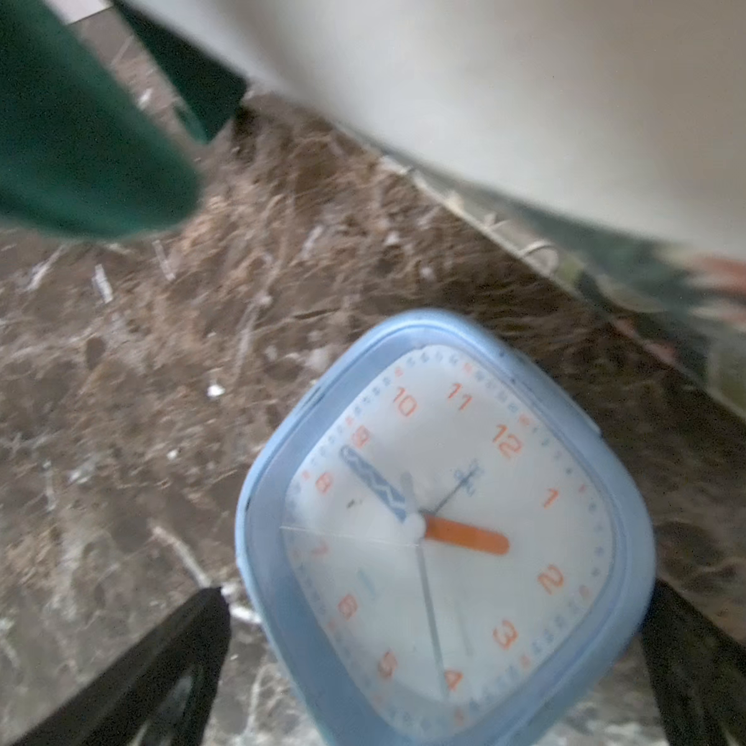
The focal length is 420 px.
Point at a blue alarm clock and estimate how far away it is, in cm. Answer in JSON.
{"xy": [444, 539], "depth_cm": 10.0}
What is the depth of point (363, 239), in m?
0.168
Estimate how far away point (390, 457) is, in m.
0.110
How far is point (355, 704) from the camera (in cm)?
9.8
